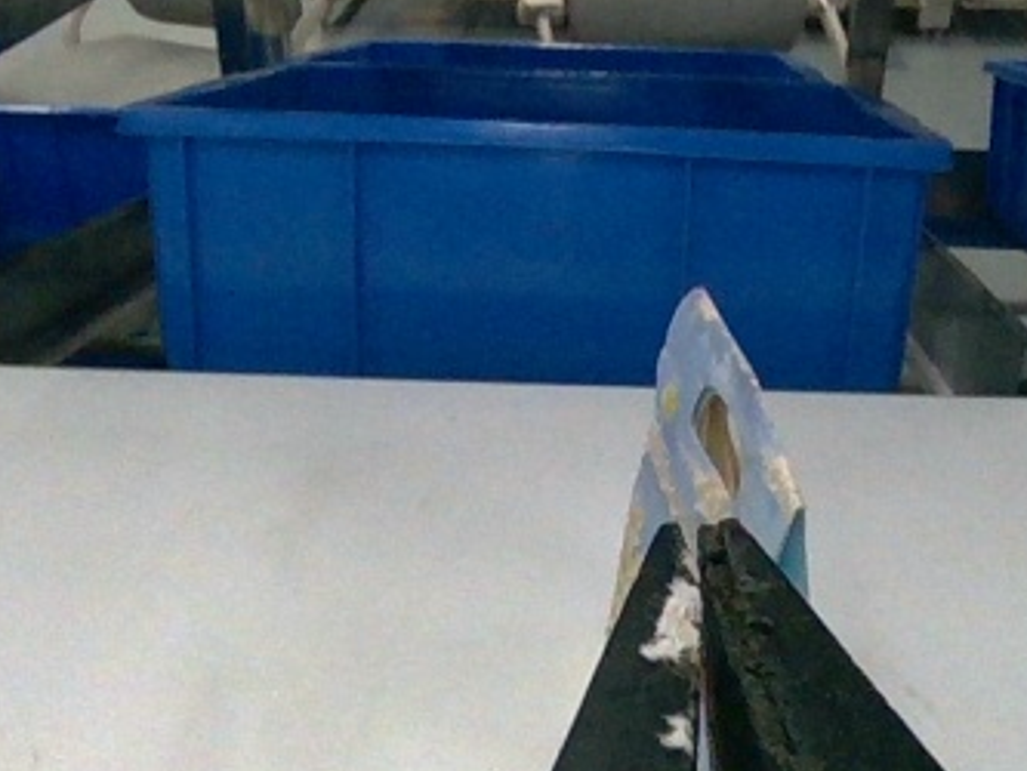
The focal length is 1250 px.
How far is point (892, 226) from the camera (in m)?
0.706
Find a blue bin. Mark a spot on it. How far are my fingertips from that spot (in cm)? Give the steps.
Where the fingertips would meet: at (692, 575), depth ≈ 10.0 cm
Blue bin: at (402, 263), depth ≈ 72.5 cm
Forward = object depth - fingertip depth = 72.5 - 10.0 = 62.5 cm
Right of the fingertips ≈ -11.4 cm
Down from the fingertips ≈ -4.0 cm
Straight-line distance = sqrt(forward^2 + right^2 + down^2) = sqrt(62.5^2 + (-11.4)^2 + (-4.0)^2) = 63.7 cm
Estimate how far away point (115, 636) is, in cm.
50.0
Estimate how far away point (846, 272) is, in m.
0.716
